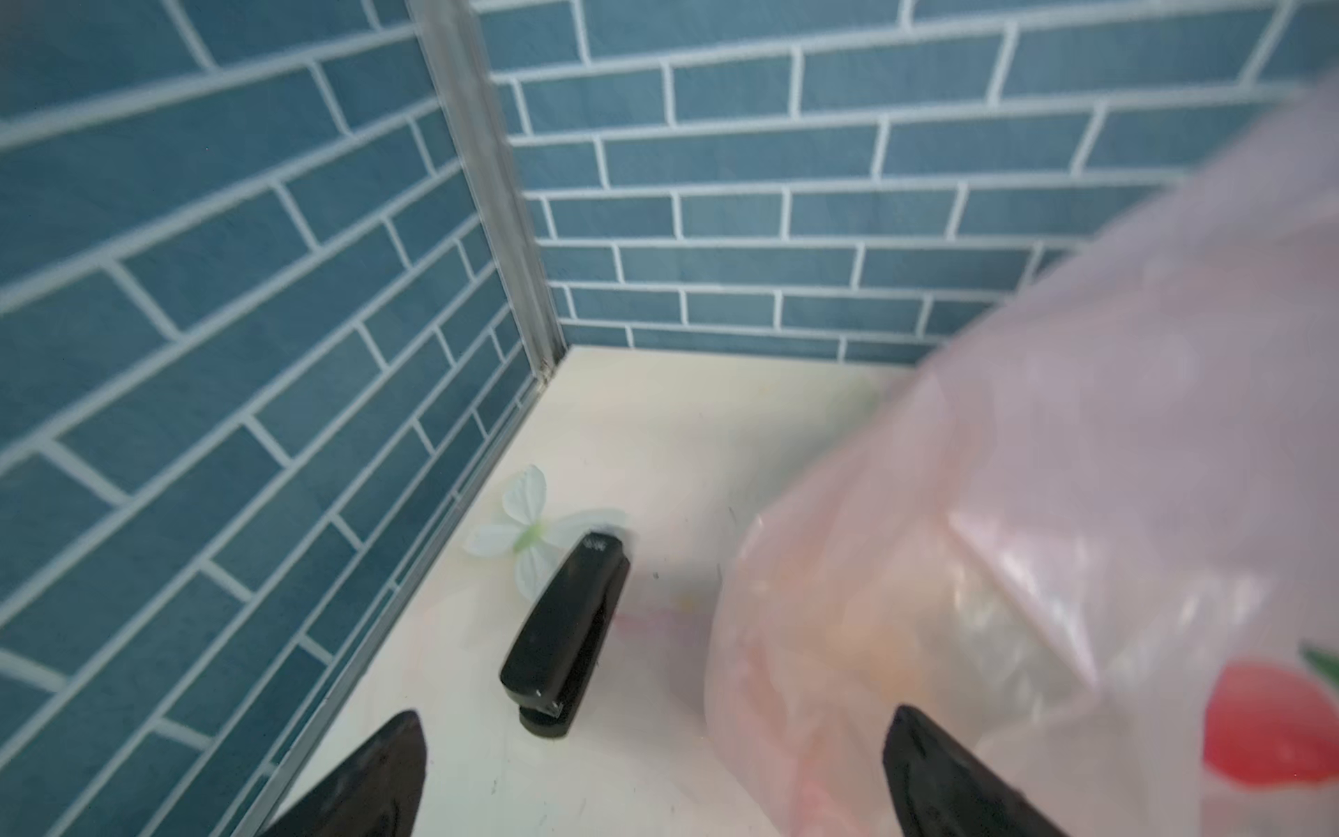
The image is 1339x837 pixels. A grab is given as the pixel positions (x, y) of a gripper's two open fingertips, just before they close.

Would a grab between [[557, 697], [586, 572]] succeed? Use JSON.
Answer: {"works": false, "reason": "too_narrow"}

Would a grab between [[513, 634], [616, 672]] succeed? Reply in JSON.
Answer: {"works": true}

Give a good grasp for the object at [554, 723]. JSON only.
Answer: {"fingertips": [[522, 608], [630, 650]]}

